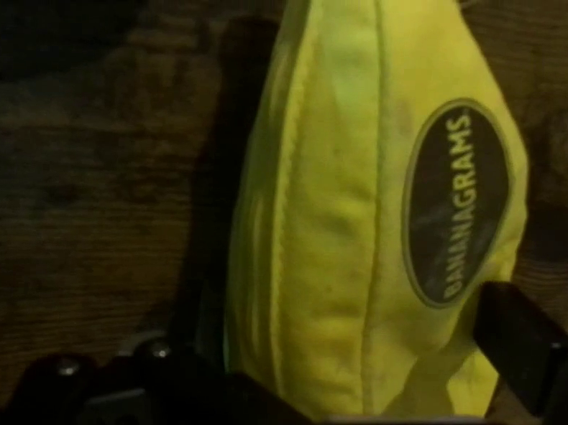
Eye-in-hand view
The actual length of the dark oval label at column 455, row 199 is close to 5.1 centimeters.
